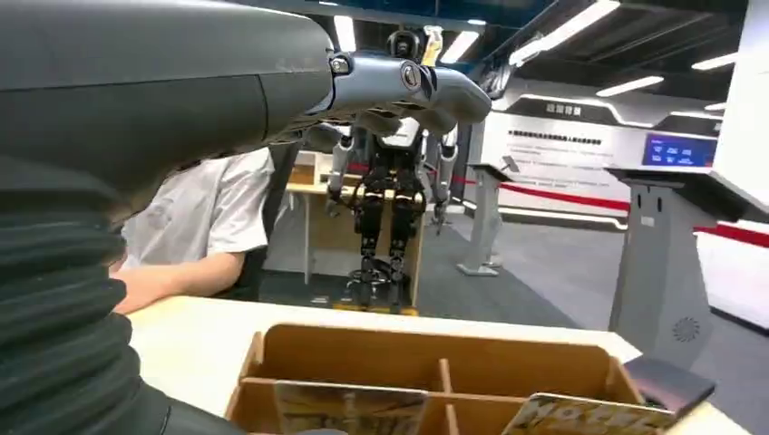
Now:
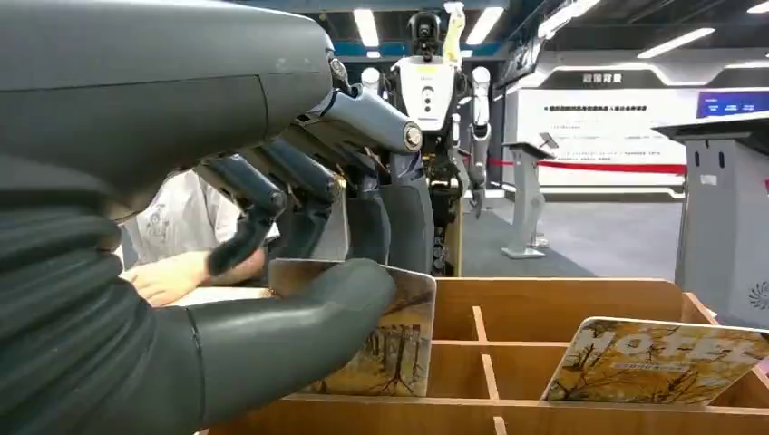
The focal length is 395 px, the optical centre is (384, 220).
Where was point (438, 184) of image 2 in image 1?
[403, 198]
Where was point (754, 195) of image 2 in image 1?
[684, 241]
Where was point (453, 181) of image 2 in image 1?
[418, 196]
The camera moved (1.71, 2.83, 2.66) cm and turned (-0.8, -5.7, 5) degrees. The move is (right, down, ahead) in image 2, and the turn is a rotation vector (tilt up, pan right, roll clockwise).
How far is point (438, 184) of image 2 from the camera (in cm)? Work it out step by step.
Same point in image 1: (403, 198)
Lens distortion: small
Corrected for the turn = (403, 198) rotated by (0.8, 5.7, -5) degrees = (440, 189)
Disparity in y = 189 − 184 = 5 px, too small to triangulate
Estimated depth ≈ 214.3 cm
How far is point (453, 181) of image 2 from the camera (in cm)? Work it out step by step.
Same point in image 1: (418, 196)
Lens distortion: small
Corrected for the turn = (418, 196) rotated by (0.8, 5.7, -5) degrees = (456, 185)
Disparity in y = 185 − 181 = 4 px, too small to triangulate
Estimated depth ≈ 217.8 cm
